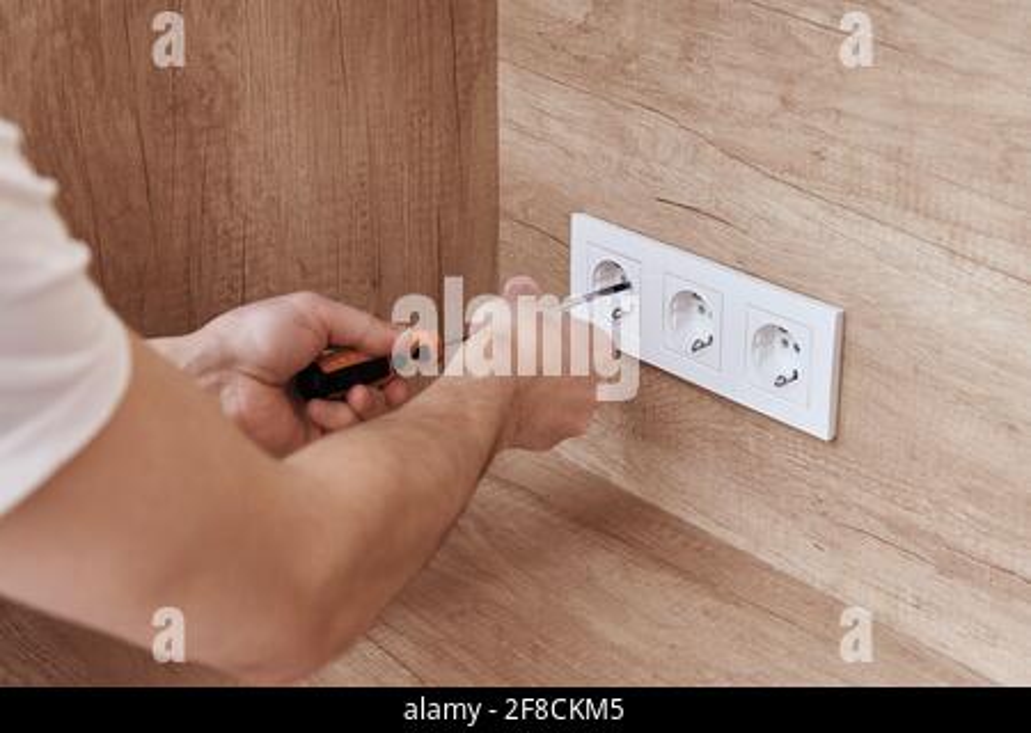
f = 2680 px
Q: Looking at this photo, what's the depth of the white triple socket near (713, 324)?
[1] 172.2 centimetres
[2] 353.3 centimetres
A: [1] 172.2 centimetres
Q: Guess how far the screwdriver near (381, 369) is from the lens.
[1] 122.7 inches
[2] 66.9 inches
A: [2] 66.9 inches
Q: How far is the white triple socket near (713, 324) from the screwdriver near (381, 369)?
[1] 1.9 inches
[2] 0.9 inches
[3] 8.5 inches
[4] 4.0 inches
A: [3] 8.5 inches
